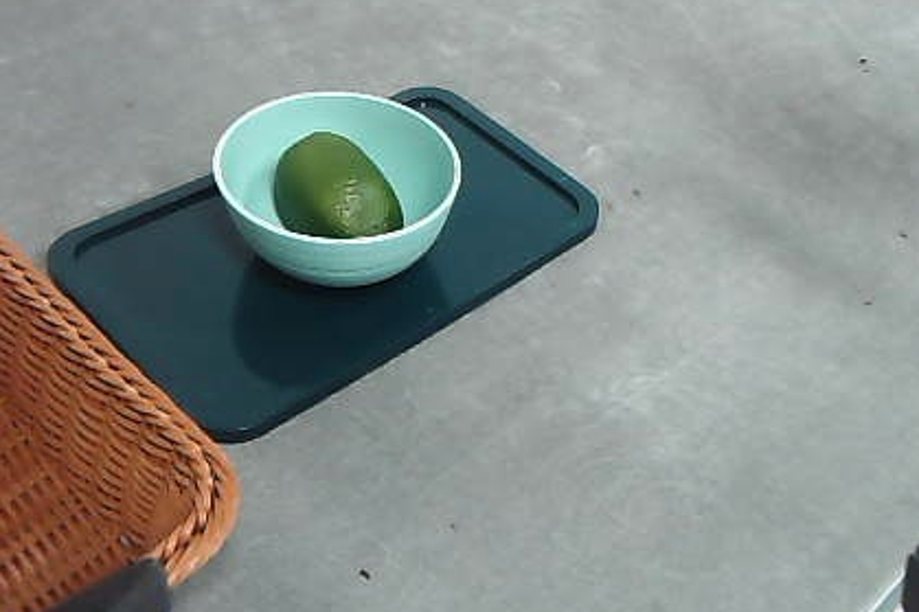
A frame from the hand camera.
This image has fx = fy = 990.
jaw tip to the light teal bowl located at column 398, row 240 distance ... 381 mm.
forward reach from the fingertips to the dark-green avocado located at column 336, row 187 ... 395 mm.
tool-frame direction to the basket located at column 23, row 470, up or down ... Down.
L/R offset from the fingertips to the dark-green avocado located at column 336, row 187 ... 105 mm left.
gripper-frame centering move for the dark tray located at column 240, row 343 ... 148 mm left; 101 mm down.
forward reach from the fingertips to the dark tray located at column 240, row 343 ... 352 mm.
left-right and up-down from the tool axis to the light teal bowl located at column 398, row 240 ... 71 mm left; 54 mm down.
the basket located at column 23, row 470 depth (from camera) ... 419 mm.
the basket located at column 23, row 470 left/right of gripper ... Left.
